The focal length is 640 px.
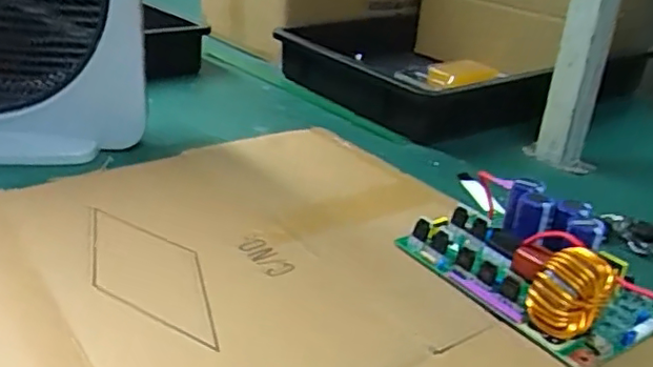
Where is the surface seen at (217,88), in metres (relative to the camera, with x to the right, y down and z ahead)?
(-0.163, -0.141, 0.942)

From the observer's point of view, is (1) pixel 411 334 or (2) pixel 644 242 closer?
(1) pixel 411 334

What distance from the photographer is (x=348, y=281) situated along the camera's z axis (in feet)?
1.716

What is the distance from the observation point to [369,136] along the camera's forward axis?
0.820m

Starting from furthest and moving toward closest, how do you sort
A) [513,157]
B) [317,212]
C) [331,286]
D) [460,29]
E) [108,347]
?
[460,29]
[513,157]
[317,212]
[331,286]
[108,347]

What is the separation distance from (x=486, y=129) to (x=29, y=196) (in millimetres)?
562

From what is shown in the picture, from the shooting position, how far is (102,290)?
0.488 meters

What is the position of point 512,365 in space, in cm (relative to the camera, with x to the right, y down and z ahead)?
(12.8, 12.5, 44.5)

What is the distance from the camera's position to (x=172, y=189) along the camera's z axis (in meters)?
0.631

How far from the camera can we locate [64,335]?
1.463 ft

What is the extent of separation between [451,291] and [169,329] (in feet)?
0.735

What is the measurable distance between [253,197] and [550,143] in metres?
0.385

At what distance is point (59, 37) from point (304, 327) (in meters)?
0.418

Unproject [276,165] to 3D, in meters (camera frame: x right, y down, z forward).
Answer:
(-0.055, -0.019, 0.691)

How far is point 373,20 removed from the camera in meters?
1.100

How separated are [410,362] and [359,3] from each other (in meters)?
0.765

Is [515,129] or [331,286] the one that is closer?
[331,286]

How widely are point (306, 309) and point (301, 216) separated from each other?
135 millimetres

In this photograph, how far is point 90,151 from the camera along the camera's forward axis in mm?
710

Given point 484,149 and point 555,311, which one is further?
point 484,149

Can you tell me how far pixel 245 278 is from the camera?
1.694 ft

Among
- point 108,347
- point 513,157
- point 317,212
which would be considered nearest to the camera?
point 108,347

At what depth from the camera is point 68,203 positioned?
1.933ft
